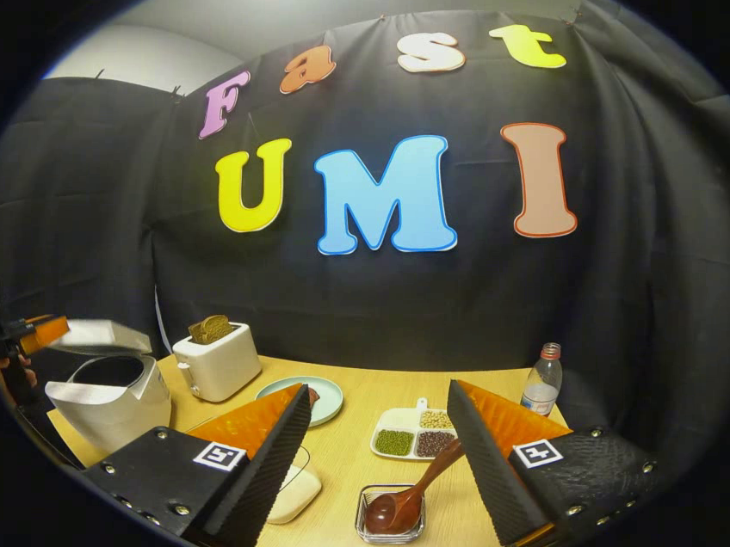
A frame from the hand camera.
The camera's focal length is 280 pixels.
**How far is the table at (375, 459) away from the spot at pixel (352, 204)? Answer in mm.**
It comes to 607 mm.

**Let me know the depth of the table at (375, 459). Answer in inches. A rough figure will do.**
15 in or so.

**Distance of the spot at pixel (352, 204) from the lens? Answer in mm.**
It's 630 mm away.

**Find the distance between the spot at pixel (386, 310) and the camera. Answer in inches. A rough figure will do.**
The camera is 25 in from the spot at pixel (386, 310).

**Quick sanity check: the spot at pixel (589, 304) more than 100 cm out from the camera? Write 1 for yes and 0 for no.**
0

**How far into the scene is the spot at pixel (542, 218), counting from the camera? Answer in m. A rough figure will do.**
It's 0.48 m away.

